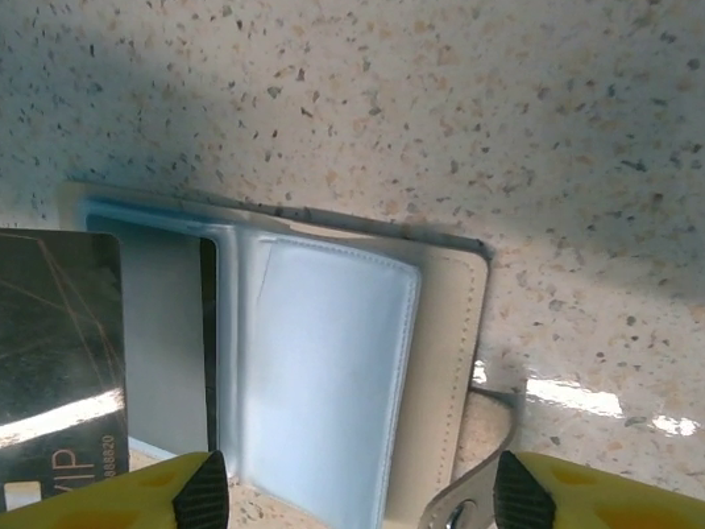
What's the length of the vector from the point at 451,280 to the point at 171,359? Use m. About 0.10m
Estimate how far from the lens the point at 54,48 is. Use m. About 0.18m
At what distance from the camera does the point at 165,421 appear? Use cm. About 19cm
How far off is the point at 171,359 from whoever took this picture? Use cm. About 18cm
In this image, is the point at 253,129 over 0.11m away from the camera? Yes
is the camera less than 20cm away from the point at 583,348 Yes
